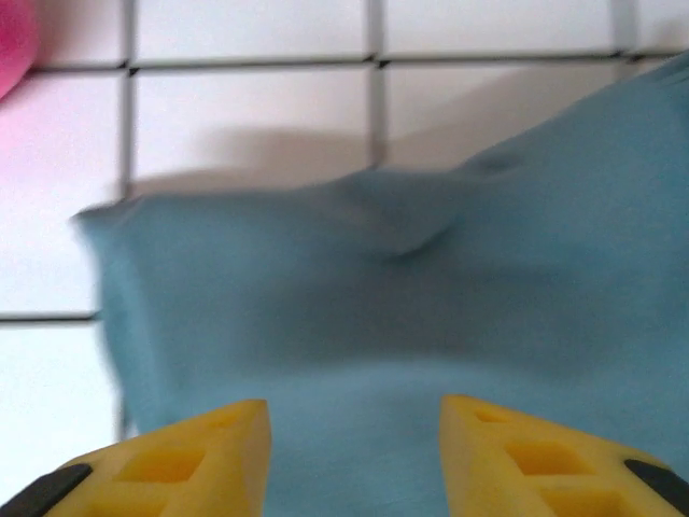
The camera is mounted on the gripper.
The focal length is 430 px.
Gripper shoves the pink plush doll @ 25,54 sideways, camera view: which way does it go, right or left?
[A] left
[B] right
A
Would a small leftward shift of the gripper, as seen by the wrist camera, take it toward or away from the pink plush doll @ 25,54?
[A] away from
[B] toward
B
